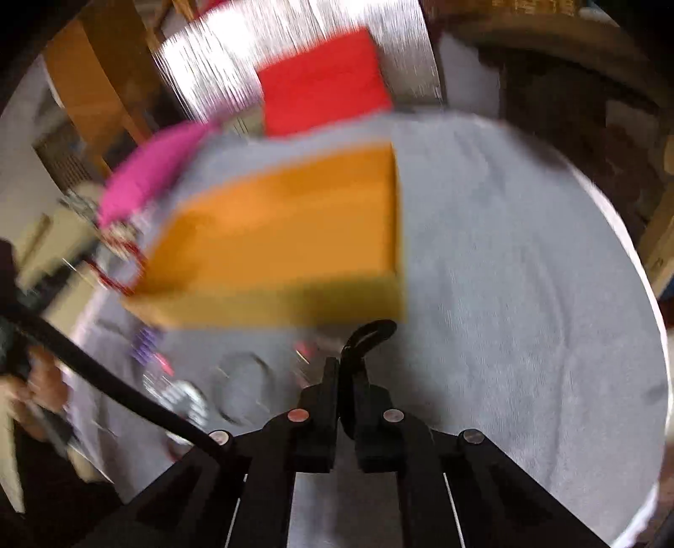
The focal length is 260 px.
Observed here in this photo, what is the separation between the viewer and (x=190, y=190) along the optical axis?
53.6 centimetres

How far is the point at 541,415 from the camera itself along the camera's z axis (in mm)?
125

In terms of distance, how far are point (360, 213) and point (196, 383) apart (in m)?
0.258

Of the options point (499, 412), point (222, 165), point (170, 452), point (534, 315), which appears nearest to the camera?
point (499, 412)

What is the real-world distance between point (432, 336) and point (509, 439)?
9.9cm

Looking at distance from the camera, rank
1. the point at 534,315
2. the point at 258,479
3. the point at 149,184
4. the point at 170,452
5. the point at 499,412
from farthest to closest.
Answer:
the point at 149,184 → the point at 170,452 → the point at 534,315 → the point at 499,412 → the point at 258,479

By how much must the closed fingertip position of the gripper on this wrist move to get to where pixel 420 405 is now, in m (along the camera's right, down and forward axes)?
(0.053, 0.037, 0.031)

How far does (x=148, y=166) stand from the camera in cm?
46.0

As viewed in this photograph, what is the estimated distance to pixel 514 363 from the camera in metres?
0.152

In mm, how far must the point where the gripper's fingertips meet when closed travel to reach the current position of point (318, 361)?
76

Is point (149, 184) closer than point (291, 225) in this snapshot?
No

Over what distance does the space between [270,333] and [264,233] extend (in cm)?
15.6

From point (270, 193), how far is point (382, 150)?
6.40 inches

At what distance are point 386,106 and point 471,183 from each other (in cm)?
49.8

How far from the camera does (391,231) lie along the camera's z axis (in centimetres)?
25.4

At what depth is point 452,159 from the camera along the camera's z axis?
299 mm

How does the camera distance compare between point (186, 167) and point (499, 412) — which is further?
point (186, 167)

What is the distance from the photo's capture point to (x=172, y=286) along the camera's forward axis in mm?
338

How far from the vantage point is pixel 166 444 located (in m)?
0.192

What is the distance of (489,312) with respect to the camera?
18.0 centimetres

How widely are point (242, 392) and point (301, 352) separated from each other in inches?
2.59

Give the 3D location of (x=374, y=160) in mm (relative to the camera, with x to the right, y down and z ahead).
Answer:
(39, -161, 274)

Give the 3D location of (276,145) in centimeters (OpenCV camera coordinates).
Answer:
(-16.5, -38.3, 55.9)

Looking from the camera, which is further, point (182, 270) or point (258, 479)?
point (182, 270)

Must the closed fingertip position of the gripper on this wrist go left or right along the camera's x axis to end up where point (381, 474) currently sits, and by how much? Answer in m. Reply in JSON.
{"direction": "right", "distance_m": 0.025}

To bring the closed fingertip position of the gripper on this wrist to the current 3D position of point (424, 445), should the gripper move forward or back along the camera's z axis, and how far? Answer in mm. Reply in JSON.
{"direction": "back", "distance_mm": 70}

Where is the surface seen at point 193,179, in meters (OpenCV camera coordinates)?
(-0.386, -0.305, 0.543)
